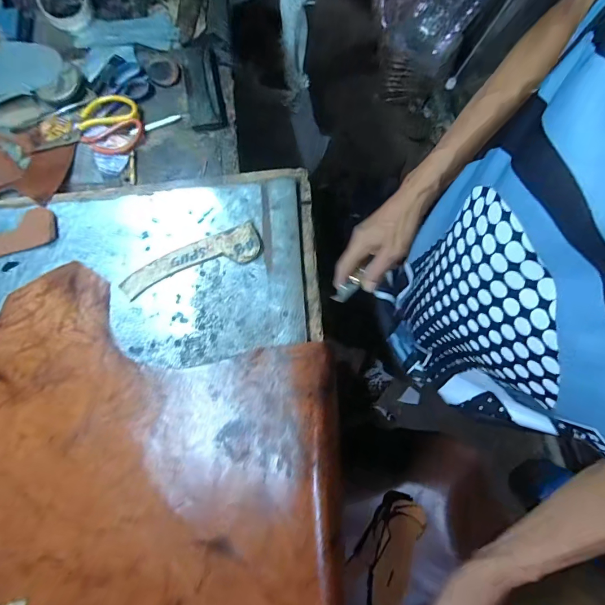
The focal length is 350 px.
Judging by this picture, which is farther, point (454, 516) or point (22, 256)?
point (454, 516)

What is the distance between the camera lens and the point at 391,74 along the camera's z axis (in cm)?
144.1

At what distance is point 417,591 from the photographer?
0.73m

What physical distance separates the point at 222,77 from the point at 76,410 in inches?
22.94

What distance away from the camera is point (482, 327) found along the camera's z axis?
0.896 ft

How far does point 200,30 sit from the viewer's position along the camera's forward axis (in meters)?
0.65

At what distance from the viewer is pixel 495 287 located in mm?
246

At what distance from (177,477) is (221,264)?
0.30m

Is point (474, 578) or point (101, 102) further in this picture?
point (101, 102)

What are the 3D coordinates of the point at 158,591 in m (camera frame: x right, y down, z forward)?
(-0.183, 0.368, 0.448)

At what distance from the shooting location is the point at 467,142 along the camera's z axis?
0.37m

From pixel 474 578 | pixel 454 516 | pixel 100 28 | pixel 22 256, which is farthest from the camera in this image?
pixel 454 516

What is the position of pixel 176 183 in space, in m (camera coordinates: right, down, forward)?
(-0.195, -0.184, 0.547)

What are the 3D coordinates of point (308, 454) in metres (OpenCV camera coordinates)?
(0.009, 0.201, 0.466)

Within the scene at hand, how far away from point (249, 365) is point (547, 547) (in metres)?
0.40

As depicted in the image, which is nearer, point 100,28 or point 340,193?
point 100,28

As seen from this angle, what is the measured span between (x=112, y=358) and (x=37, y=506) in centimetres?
21.2

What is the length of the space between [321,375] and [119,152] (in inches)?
19.17

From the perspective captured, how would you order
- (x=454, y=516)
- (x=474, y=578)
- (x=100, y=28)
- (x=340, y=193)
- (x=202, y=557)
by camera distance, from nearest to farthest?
(x=474, y=578) → (x=202, y=557) → (x=100, y=28) → (x=454, y=516) → (x=340, y=193)

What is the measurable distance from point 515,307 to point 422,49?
152.3 cm

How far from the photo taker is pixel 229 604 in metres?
0.44

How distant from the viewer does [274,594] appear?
1.446 feet

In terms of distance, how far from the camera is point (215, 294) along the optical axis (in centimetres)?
51.3
